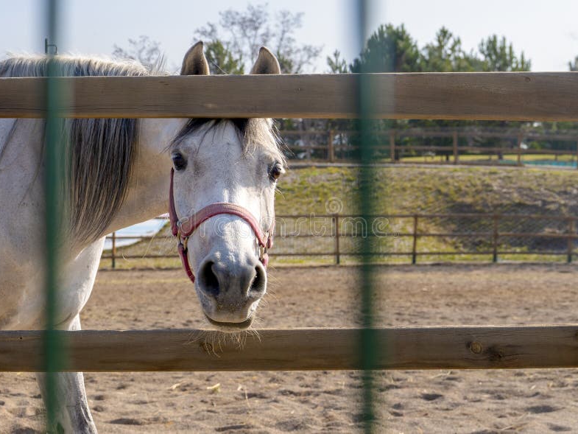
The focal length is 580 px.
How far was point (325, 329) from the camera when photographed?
1.84 meters

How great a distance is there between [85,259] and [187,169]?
1198 millimetres

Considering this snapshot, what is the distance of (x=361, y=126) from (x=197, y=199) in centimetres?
76

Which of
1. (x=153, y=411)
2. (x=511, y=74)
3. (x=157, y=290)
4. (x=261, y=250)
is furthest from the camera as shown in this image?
(x=157, y=290)

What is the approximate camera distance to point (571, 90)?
5.78ft

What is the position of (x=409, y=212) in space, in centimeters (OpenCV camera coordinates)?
(399, -15, 1937)

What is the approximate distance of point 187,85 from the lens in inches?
69.9

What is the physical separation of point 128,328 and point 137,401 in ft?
9.65

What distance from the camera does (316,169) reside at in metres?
21.8

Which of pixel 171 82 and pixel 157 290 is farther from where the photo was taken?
pixel 157 290

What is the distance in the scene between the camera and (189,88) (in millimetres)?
1775

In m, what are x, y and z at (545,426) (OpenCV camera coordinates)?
(1.75, 1.43, 3.97)

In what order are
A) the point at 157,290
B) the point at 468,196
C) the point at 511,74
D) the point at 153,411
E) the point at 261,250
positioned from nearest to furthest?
the point at 511,74 → the point at 261,250 → the point at 153,411 → the point at 157,290 → the point at 468,196

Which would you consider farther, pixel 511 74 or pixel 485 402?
pixel 485 402

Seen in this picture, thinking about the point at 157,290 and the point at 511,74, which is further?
the point at 157,290

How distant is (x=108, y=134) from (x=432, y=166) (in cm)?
2133

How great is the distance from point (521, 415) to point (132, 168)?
10.9ft

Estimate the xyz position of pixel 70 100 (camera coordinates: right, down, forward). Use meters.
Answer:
(-0.67, -0.36, 1.79)

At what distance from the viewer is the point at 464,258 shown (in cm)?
1640

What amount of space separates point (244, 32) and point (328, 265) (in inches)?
479

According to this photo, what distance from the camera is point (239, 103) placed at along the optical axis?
178 cm

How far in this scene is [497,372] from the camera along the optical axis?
545cm

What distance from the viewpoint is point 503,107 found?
176 centimetres
